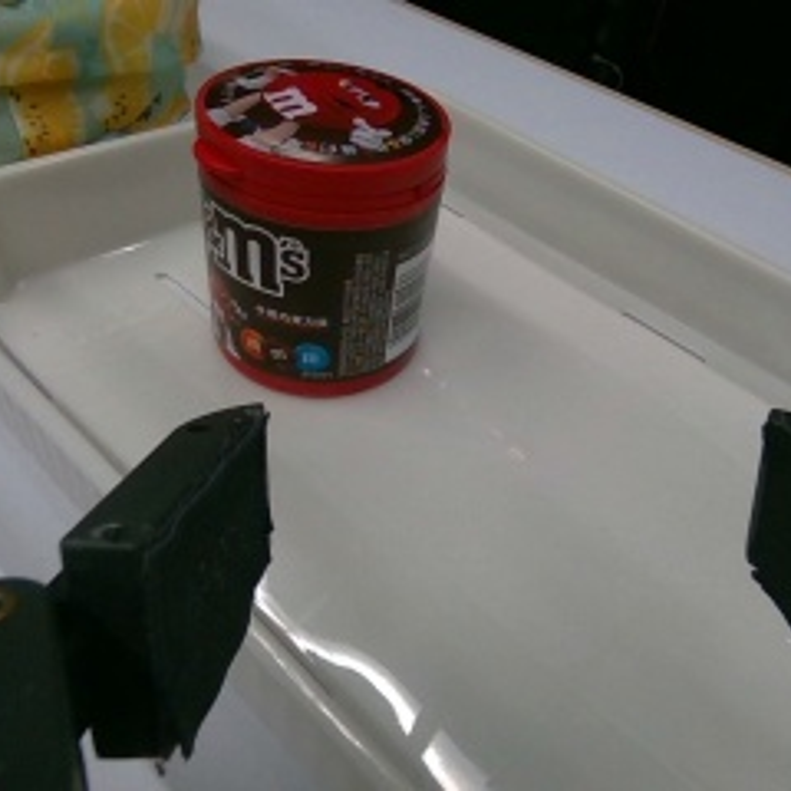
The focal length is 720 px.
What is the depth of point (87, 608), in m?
0.064
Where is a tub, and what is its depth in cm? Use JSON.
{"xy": [318, 225], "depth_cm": 17.2}
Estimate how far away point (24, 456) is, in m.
0.186
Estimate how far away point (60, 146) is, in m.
0.232
